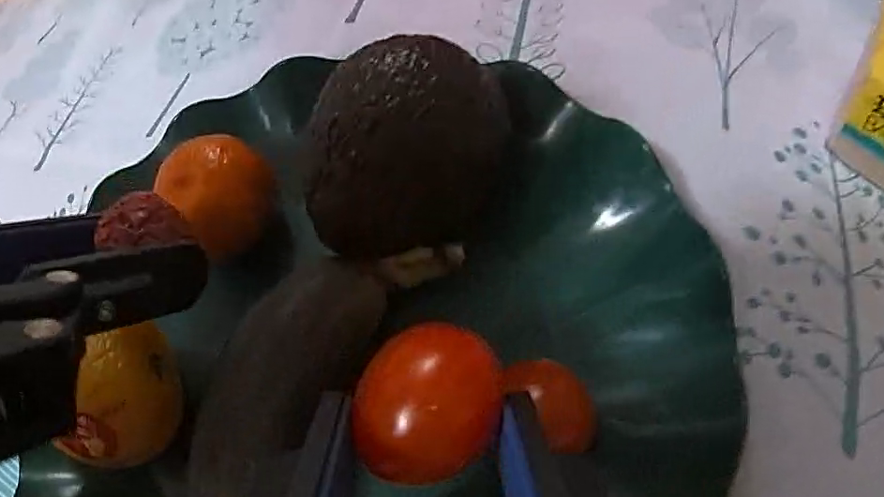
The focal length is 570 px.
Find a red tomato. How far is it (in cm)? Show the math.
Pixel: (429, 394)
Edge pixels: (409, 484), (446, 325)
Span in the image = √((446 − 409)² + (484 − 325)²) = 163 px
Physical span ≈ 3.4 cm
Depth = focal length × physical span / span in the image = 570 × 3.4 / 163 = 11.9 cm
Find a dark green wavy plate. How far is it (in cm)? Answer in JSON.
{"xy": [591, 267], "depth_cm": 16.9}
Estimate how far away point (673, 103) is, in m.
0.207
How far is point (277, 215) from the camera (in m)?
0.206
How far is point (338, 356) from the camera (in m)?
0.153
